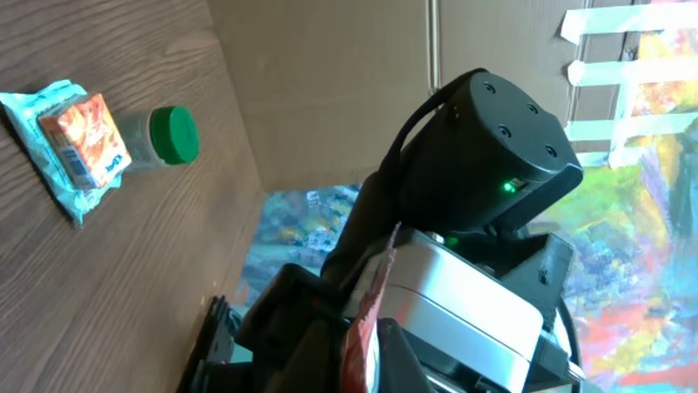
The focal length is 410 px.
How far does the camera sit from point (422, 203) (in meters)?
0.194

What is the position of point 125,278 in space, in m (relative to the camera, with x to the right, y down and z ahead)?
(-0.251, 0.092, 0.452)

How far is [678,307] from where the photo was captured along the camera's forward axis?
121.5 cm

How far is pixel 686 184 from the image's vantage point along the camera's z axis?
103.8 cm

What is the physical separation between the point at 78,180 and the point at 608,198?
1159 millimetres

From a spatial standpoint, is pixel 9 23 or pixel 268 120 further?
pixel 268 120

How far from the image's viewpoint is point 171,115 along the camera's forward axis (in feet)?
1.440

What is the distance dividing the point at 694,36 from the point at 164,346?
1.162m

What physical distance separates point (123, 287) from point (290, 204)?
23.10 inches

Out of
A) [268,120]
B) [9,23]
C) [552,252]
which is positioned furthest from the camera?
[268,120]

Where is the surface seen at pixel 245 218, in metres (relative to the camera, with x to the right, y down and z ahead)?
(-0.217, 0.046, 0.855)

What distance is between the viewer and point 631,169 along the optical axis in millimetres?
1020

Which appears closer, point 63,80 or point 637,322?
point 63,80

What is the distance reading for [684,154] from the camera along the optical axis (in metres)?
0.999

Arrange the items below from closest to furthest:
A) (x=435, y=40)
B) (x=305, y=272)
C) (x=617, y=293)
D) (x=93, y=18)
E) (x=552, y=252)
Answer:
(x=552, y=252), (x=305, y=272), (x=93, y=18), (x=435, y=40), (x=617, y=293)

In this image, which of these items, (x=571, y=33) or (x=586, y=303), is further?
(x=586, y=303)

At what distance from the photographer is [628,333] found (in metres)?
1.272

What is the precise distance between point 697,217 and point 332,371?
1.378m

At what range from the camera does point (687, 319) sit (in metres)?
1.226

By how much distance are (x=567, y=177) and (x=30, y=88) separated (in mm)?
428

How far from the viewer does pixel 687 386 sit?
1348 millimetres

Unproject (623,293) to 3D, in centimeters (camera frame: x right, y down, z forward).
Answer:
(82.4, 29.1, 121.1)

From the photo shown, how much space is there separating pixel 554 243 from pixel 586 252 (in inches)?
46.38
